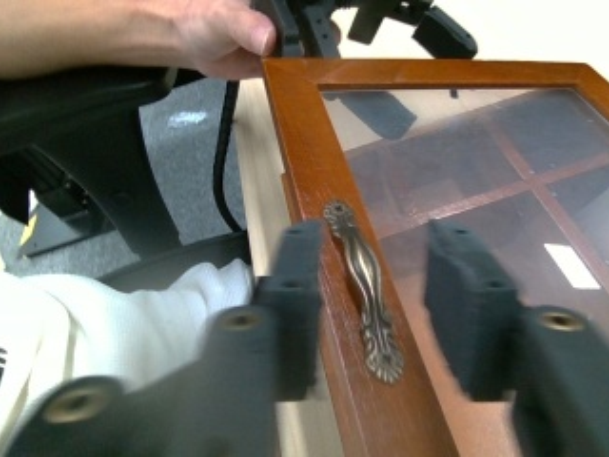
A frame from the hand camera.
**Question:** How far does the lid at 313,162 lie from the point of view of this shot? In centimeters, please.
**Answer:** I'd estimate 17.7 cm.

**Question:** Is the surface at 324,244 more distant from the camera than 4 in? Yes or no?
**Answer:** Yes

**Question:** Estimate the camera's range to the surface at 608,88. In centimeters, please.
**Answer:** 23.6 cm.

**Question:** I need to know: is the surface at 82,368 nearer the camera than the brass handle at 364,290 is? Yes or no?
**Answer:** No

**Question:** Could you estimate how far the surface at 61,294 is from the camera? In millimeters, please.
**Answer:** Roughly 345 mm from the viewpoint.

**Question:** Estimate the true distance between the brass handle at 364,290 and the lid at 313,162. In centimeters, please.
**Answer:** Around 7.7 cm, point to point.

